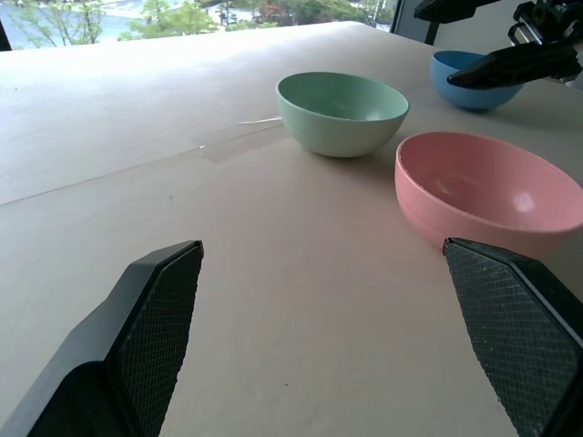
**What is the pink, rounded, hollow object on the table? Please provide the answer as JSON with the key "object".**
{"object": "bowl"}

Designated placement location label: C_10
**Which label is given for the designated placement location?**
The designated placement location is labelled C_10.

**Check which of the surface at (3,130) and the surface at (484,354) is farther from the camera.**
surface at (3,130)

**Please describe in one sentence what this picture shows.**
The picture shows several coloured bowls on a pale tabletop near a window, with black gripper fingers visible at the edges of the view.

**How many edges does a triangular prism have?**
Nine edges.

